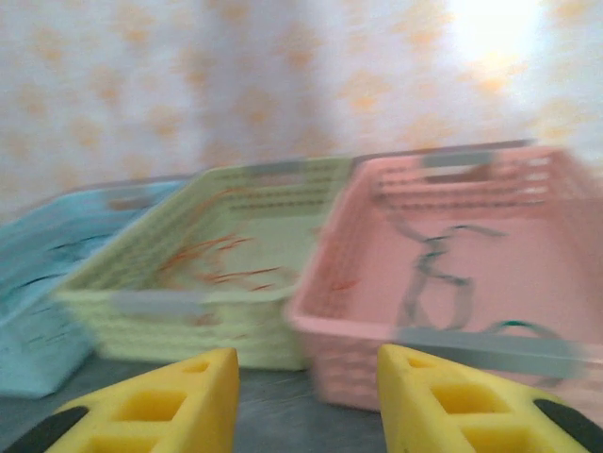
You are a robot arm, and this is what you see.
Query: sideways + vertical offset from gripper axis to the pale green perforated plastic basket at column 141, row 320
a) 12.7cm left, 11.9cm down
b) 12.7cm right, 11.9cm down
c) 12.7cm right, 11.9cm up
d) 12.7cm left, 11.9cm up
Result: a) 12.7cm left, 11.9cm down
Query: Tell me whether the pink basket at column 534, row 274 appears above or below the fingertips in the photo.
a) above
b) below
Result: a) above
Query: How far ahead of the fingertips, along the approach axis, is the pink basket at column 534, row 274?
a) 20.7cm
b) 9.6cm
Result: a) 20.7cm
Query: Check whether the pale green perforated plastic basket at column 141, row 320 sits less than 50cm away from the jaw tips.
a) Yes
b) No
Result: a) Yes
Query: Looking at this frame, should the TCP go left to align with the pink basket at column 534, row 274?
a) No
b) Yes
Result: a) No
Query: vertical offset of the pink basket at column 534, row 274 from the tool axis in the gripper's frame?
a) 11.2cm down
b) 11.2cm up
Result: a) 11.2cm down
